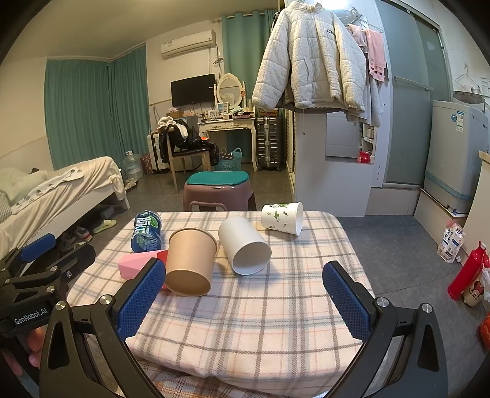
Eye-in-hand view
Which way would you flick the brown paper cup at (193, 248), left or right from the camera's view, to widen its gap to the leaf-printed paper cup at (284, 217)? left
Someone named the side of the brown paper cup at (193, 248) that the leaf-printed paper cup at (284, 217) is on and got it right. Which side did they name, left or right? right
